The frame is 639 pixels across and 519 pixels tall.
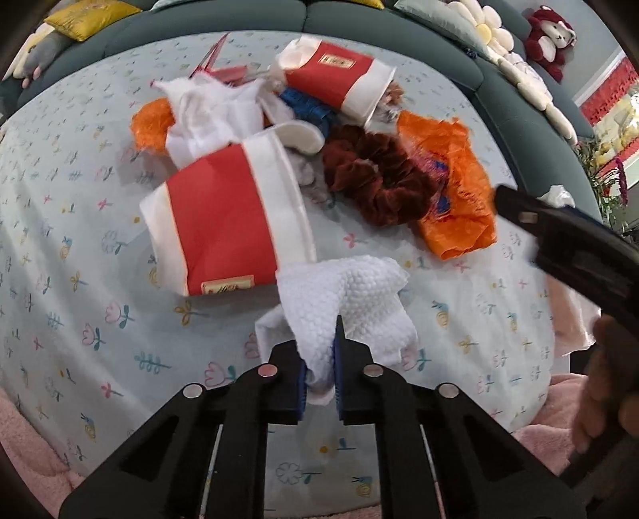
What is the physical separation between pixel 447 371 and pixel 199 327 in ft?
0.552

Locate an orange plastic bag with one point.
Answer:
(451,192)

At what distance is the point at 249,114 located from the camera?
14.6 centimetres

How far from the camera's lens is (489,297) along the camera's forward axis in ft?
0.578

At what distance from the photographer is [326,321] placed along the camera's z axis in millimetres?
101

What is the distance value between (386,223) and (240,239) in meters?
0.095

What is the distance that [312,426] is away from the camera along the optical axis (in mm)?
120

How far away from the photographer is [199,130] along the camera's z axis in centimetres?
12.4

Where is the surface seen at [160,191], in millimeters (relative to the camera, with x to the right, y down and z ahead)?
(-80, -34, 101)

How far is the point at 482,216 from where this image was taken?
6.19 inches

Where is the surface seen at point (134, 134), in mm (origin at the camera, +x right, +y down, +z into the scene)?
(-138, -93, 125)

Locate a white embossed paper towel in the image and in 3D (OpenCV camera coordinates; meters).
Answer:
(352,296), at (0.016, 0.018, 0.124)

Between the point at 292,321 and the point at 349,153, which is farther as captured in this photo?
the point at 349,153

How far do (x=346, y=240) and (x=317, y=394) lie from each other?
0.101 meters

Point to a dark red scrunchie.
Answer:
(376, 180)

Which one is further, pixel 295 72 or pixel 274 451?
pixel 295 72

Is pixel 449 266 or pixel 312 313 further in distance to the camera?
pixel 449 266

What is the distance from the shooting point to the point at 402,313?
0.141 metres

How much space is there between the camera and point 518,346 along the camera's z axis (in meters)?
0.169

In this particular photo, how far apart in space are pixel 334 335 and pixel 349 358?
0.016m

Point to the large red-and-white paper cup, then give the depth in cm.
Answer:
[224,224], 11.6 cm
